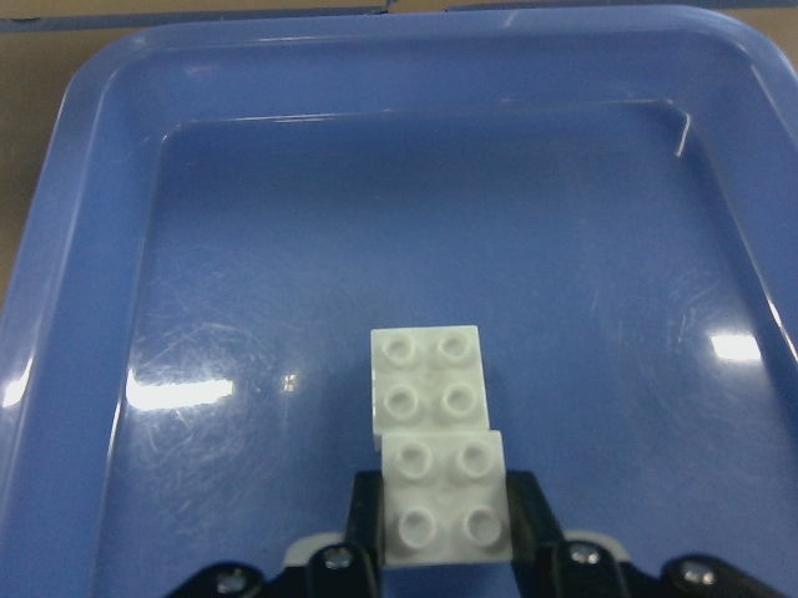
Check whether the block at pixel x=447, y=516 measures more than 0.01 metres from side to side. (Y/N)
Y

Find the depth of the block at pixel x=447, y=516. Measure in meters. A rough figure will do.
I'd estimate 0.14 metres.

